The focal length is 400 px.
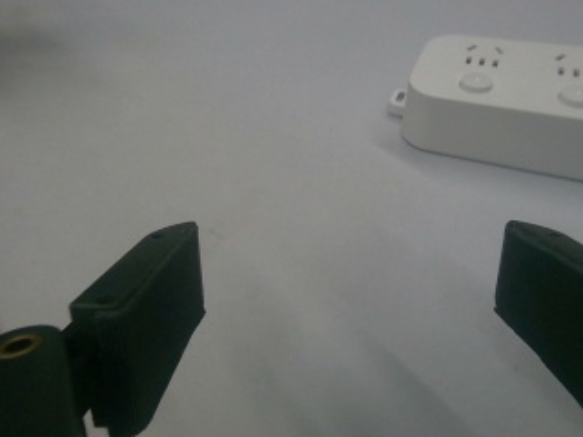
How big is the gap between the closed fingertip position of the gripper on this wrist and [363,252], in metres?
0.050

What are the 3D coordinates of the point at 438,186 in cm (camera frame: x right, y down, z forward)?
(6.8, -1.5, 17.9)

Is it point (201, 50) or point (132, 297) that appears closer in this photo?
point (132, 297)

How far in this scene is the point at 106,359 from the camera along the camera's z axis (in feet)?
0.208

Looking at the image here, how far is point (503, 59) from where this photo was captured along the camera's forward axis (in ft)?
0.622

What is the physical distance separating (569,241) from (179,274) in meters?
0.083

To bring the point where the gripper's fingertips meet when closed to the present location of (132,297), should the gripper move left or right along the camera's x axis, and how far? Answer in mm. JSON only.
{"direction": "left", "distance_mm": 40}

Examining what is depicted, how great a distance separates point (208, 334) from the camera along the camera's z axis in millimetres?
141

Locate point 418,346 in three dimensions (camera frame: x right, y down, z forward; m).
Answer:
(0.042, 0.043, 0.130)

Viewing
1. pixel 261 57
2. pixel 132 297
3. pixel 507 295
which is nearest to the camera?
pixel 132 297

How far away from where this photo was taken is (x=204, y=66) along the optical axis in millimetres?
282

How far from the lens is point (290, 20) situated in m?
0.324

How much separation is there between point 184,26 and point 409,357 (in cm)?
32.1

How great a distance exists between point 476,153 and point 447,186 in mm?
22

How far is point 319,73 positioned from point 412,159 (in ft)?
0.337

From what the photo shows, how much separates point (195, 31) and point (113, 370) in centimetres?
32.1

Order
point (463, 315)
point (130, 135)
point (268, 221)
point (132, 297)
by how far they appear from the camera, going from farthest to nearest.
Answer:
point (130, 135) → point (268, 221) → point (463, 315) → point (132, 297)

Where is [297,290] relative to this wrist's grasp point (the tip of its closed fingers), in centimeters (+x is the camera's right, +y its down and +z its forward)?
(-1.1, 2.1, 3.8)

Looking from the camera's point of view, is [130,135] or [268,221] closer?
[268,221]

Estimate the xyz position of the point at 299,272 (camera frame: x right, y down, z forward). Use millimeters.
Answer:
(3, 21, 156)

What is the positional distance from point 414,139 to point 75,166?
178mm

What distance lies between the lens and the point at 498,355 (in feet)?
0.410

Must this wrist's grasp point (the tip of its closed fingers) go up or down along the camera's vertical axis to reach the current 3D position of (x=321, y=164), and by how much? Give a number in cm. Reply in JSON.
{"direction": "up", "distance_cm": 3.3}

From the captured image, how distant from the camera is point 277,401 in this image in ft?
0.404

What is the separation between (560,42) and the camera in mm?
259

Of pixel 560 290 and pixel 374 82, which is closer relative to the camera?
pixel 560 290

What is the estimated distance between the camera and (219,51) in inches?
11.68
